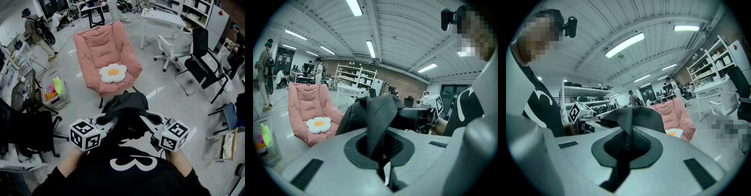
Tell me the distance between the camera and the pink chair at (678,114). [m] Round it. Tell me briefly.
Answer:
Somewhere near 0.8 m.
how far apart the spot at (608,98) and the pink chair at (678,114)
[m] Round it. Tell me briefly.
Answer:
Close to 2.6 m.
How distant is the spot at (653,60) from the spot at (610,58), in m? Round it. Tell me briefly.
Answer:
Just about 2.2 m.
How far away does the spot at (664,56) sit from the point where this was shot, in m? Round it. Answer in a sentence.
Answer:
The depth is 2.7 m.
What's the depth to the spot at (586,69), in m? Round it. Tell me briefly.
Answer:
Depth: 2.0 m.
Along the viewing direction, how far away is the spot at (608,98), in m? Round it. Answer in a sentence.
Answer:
The depth is 2.7 m.
